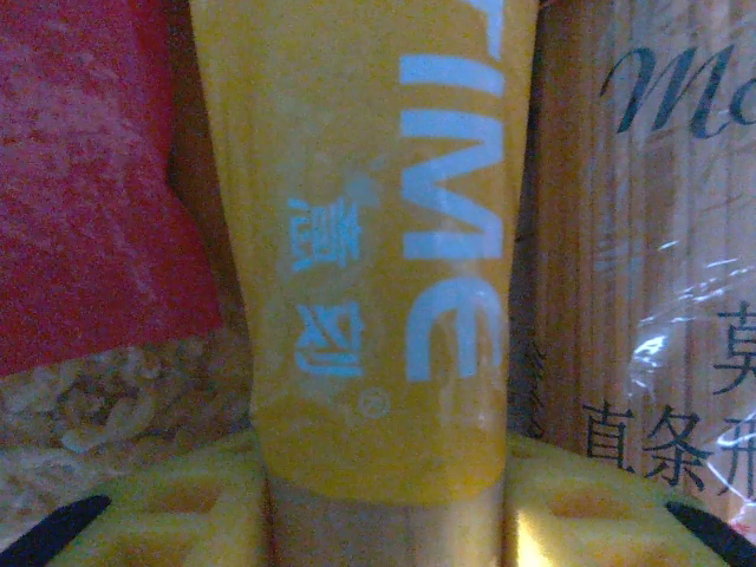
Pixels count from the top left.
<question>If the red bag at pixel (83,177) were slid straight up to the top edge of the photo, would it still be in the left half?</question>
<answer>yes</answer>
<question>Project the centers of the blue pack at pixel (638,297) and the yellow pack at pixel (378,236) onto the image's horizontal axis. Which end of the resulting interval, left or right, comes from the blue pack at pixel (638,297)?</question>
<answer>right</answer>
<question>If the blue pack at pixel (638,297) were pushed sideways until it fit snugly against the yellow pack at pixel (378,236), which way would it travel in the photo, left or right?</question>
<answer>left</answer>
